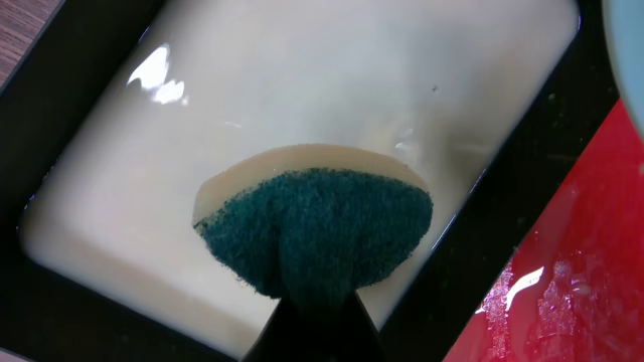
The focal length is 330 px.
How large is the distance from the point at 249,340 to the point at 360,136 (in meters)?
0.116

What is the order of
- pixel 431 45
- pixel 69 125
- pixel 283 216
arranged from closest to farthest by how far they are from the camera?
1. pixel 283 216
2. pixel 69 125
3. pixel 431 45

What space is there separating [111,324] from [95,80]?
0.100 metres

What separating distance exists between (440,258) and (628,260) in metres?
0.140

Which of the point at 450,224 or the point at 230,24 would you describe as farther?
the point at 450,224

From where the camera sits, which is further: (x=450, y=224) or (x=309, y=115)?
(x=450, y=224)

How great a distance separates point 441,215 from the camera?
0.173 m

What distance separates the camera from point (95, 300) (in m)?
0.141

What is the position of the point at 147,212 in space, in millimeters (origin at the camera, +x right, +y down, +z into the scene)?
(-78, 14, 145)

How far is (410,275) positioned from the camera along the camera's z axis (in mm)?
174

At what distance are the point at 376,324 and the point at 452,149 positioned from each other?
0.101 metres

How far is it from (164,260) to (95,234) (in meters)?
0.031

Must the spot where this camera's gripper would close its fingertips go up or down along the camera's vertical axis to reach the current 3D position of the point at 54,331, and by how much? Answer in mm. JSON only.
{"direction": "down", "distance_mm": 21}

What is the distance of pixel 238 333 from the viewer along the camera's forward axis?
0.162 m

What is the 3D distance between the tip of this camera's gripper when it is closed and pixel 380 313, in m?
0.093

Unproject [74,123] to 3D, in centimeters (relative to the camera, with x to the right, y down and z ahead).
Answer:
(-10.0, -2.4, 13.0)

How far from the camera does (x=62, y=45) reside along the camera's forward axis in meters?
0.103

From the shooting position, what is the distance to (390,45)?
0.514ft

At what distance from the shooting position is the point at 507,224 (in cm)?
14.8

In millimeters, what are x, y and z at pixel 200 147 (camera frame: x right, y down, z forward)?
(-55, -16, 146)

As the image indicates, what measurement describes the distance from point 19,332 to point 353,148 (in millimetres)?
146

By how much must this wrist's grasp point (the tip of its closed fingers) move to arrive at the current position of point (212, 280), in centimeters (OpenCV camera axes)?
(-5.1, 1.3, 6.0)

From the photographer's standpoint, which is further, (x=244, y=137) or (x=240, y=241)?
(x=244, y=137)

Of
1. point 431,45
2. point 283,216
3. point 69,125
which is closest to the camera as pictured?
point 283,216

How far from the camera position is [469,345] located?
19.1 centimetres

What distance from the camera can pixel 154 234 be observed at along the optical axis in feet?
0.483

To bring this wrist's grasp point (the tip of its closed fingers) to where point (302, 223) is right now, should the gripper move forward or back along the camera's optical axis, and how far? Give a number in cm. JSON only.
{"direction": "back", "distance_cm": 2.0}
